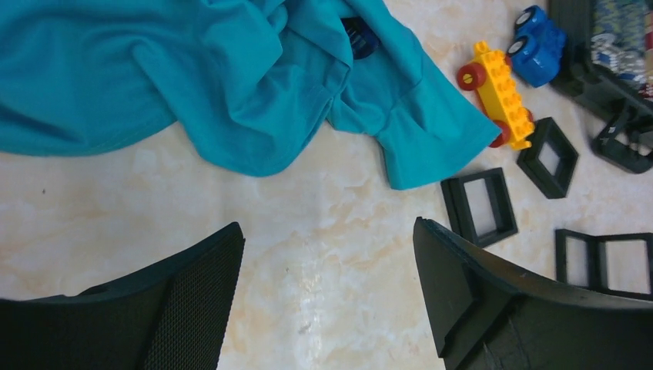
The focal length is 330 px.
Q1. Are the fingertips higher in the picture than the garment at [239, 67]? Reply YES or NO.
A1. NO

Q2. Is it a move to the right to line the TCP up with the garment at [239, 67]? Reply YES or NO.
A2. NO

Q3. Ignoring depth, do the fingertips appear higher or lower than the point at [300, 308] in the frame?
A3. higher

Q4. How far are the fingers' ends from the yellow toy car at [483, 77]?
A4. around 27 cm

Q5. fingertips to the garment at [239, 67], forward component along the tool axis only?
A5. around 10 cm

